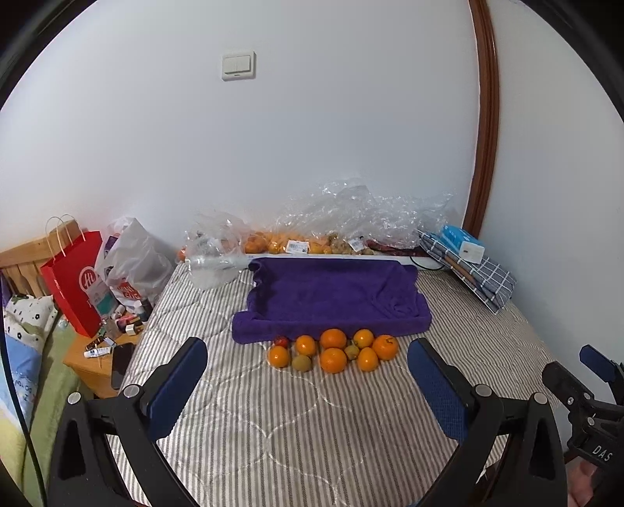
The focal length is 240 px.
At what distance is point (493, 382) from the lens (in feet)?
0.972

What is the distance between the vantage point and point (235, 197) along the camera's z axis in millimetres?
637

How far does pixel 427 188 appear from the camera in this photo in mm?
685

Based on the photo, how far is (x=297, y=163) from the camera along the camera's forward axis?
0.610 meters

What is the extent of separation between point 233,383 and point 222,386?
0.018 metres

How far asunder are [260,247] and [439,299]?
0.474m

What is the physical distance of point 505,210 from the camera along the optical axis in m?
0.572

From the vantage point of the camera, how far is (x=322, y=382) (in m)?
0.329

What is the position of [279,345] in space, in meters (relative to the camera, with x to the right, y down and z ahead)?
(-0.045, 0.118, 0.359)

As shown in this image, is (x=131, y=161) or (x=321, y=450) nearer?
(x=321, y=450)

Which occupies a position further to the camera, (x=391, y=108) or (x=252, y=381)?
(x=391, y=108)

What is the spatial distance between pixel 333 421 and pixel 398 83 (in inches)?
31.78

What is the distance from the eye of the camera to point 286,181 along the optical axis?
0.633m

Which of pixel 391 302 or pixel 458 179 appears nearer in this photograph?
pixel 391 302

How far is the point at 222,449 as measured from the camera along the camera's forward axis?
0.225m

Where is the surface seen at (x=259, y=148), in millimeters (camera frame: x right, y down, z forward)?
(-129, -326, 574)

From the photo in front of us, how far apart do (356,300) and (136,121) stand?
2.533 ft

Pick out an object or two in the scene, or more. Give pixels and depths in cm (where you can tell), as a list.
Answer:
- blue box (468, 257)
- purple towel-lined tray (332, 298): 48.7 cm
- red paper bag (78, 281)
- small red fruit (281, 341): 37.3 cm
- bedside table (94, 367)
- striped quilt (293, 421): 27.2 cm
